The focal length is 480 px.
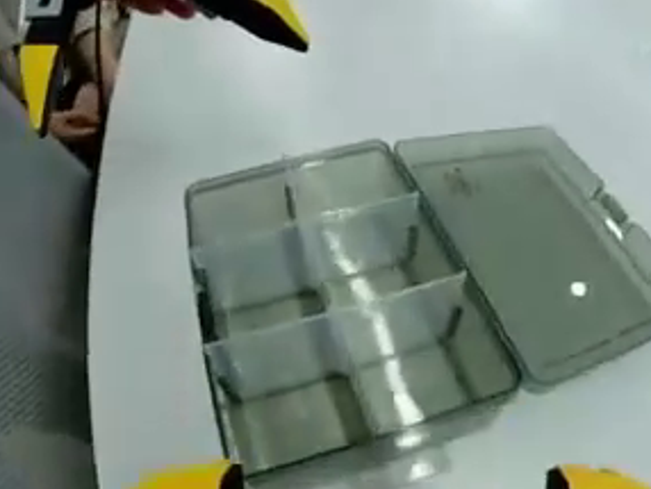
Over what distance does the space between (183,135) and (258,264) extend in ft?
0.610

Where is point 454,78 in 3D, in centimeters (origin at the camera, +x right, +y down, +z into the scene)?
(10.9, -14.7, 39.5)

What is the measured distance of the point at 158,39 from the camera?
514 millimetres

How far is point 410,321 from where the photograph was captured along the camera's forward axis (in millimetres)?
208

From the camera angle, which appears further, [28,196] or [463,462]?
[28,196]

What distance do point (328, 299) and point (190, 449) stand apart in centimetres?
10.4

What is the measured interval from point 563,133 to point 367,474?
29.0cm

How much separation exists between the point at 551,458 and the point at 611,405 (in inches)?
1.68

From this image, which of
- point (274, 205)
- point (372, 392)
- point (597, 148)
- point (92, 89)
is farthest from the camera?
point (92, 89)

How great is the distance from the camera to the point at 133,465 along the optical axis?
199 mm

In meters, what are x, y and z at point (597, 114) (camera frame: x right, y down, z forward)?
(0.228, -0.114, 0.353)

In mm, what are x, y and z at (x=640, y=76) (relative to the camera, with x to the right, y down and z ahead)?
(320, -180, 401)

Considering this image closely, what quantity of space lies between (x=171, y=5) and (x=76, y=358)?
0.764 ft

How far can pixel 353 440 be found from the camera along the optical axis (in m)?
0.199

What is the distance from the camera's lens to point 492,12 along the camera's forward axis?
1.653ft

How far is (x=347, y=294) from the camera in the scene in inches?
9.91

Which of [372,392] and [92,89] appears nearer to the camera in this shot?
[372,392]

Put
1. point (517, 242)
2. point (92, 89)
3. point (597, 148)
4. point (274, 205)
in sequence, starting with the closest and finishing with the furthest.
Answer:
point (517, 242), point (274, 205), point (597, 148), point (92, 89)

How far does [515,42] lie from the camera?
44.7 cm

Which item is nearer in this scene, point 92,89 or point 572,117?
point 572,117

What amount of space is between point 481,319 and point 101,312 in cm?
20.8

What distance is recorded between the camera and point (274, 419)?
0.209 m

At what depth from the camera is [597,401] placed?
0.647ft
